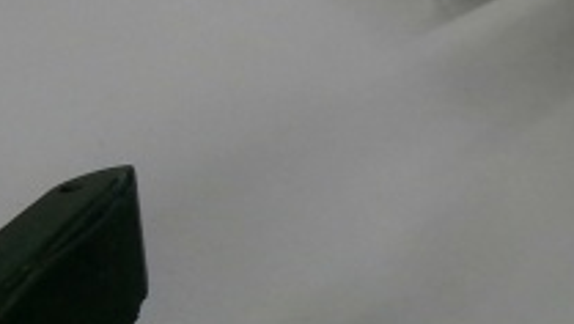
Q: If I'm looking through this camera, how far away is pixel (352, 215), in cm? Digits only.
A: 17.7
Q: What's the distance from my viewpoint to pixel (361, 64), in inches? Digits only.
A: 8.6
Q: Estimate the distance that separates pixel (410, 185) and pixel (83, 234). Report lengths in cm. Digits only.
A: 12.2
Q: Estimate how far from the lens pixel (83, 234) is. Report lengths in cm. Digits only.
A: 8.0
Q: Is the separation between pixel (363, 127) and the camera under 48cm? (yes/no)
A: yes
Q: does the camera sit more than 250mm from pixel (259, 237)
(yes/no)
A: no
